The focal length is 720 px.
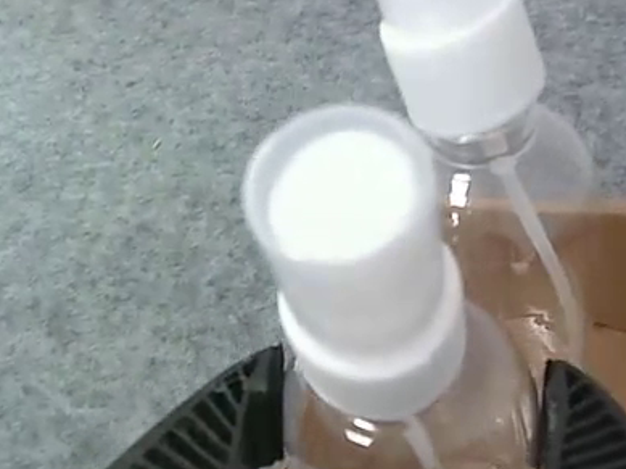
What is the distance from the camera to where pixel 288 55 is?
0.31 meters

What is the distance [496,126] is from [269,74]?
0.677 ft

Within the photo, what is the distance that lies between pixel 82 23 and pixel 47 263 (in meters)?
0.14

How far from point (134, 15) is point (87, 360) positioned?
18.5 centimetres

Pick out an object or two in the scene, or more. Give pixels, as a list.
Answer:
- clear bottle [403, 427]

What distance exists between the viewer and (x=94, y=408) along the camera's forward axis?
22.6cm

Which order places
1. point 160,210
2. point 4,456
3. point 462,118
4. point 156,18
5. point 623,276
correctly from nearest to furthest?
point 462,118 → point 623,276 → point 4,456 → point 160,210 → point 156,18

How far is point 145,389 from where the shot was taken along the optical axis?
0.743ft

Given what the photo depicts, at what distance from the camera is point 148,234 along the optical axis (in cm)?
26.6

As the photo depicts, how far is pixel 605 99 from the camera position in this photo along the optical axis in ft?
0.83

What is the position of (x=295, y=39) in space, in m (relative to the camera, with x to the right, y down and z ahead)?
(-0.007, -0.084, 0.315)

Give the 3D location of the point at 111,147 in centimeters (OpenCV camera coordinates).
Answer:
(-8.0, -3.5, 29.9)

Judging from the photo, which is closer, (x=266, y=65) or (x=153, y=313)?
(x=153, y=313)

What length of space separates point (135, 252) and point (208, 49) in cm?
10.9

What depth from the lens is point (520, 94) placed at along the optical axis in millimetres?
108

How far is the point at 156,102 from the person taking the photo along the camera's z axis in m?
0.31

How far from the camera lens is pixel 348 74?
294 millimetres

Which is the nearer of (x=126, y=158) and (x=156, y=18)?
(x=126, y=158)
